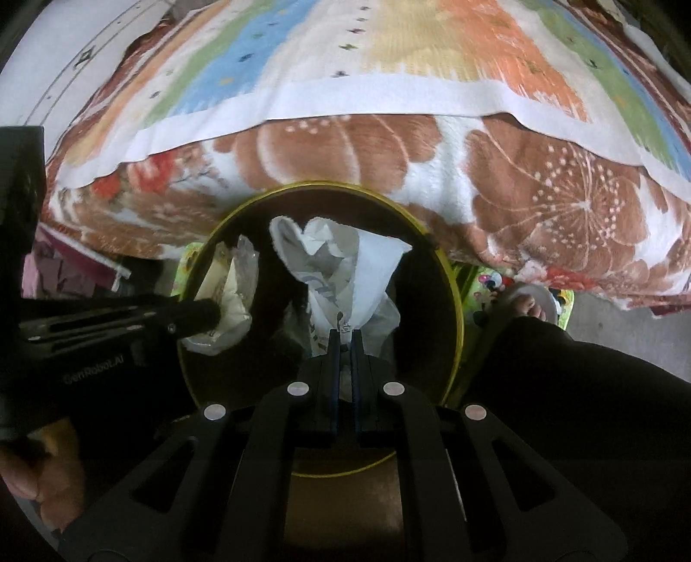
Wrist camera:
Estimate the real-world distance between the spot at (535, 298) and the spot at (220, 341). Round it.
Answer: 43 cm or so.
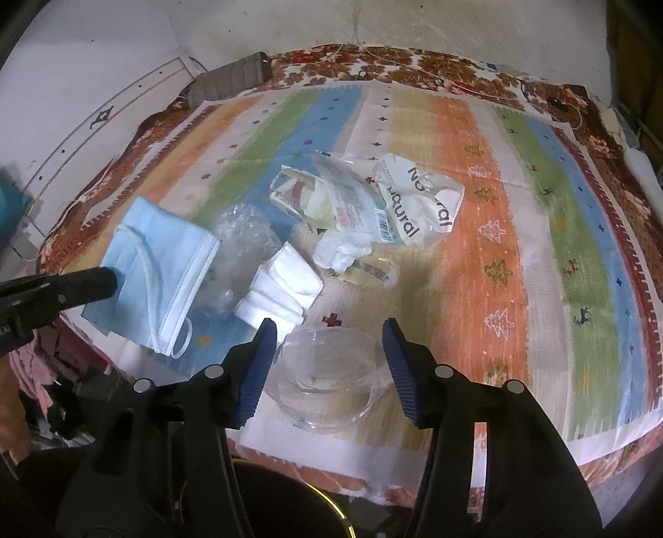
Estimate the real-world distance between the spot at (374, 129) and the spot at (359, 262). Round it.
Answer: 35 cm or so.
